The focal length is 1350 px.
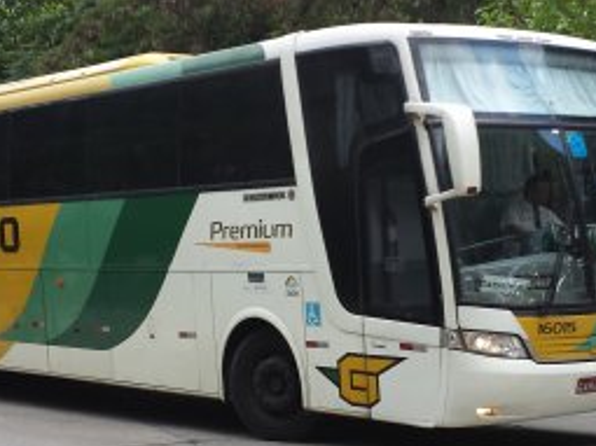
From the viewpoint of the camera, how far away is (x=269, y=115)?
11.3m

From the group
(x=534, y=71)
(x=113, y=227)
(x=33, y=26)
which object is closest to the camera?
(x=534, y=71)

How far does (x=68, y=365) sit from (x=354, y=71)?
202 inches

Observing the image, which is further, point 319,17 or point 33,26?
point 33,26

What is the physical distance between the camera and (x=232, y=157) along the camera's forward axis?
11.7 metres

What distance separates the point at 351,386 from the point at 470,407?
118cm

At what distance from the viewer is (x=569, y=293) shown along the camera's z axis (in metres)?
10.0

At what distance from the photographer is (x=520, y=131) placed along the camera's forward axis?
33.1ft

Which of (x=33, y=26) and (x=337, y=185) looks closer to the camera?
(x=337, y=185)

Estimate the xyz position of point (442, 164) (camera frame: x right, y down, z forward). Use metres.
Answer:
(1.05, -0.42, 9.80)

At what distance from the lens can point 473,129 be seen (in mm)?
9017

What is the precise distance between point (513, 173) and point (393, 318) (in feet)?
4.61

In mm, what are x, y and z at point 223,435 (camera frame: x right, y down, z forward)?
(-671, 1909, 12042)

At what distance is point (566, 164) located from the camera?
10.2 metres

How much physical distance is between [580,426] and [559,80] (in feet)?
11.3

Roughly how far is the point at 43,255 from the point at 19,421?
72.1 inches

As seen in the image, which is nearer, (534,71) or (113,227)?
(534,71)

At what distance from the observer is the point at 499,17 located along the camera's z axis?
19745 mm

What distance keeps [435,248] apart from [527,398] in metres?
1.28

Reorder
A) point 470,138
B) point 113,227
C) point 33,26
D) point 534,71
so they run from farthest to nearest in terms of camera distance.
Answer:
point 33,26 > point 113,227 > point 534,71 > point 470,138

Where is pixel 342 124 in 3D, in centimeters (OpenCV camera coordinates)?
(35, -77, 1062)

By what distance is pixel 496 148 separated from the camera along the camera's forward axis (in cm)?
995

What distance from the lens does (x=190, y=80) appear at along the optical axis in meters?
12.3
